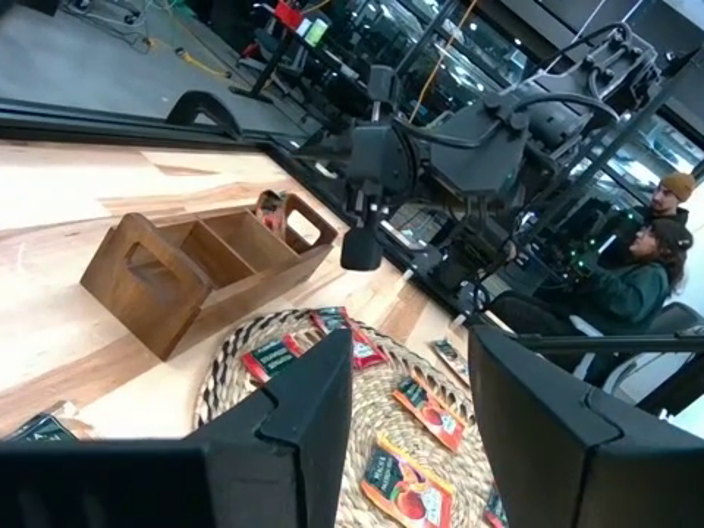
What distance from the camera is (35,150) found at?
1.318 ft

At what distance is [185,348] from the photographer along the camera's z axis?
0.330 meters

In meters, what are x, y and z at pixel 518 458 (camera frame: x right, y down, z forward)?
(0.028, 0.033, 0.078)

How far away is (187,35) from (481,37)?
2.661 metres

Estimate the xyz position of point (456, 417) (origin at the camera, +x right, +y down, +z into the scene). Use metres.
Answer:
(0.106, 0.155, 0.474)

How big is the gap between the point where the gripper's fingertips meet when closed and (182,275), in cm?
22.7

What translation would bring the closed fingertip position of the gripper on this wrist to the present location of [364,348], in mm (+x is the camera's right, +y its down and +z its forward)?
(-2, 65, 372)

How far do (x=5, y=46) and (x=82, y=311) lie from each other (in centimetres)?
292.2

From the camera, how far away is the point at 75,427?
239mm

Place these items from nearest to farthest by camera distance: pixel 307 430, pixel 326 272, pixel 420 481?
pixel 307 430
pixel 420 481
pixel 326 272

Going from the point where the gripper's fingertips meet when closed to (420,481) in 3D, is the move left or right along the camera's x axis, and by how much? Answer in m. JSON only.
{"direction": "right", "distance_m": 0.038}

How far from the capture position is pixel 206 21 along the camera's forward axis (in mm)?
4320

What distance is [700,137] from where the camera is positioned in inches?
145.00

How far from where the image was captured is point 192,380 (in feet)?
1.028

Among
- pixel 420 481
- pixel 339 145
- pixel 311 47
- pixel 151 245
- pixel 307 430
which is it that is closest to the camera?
pixel 307 430

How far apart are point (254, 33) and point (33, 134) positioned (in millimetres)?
4232

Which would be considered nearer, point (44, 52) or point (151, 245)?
point (151, 245)

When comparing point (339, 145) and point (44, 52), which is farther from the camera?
point (44, 52)

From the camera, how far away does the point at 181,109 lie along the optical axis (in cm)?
69.4

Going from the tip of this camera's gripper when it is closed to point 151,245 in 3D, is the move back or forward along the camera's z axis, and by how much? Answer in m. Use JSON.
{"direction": "forward", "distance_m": 0.194}

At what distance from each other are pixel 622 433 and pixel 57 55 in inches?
134.78

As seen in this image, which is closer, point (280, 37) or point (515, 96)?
point (515, 96)

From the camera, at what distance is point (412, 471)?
363mm

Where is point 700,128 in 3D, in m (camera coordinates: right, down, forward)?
(2.795, -1.088, 3.675)

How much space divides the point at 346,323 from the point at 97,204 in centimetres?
26.1

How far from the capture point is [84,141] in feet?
1.499

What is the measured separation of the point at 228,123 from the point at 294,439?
2.323ft
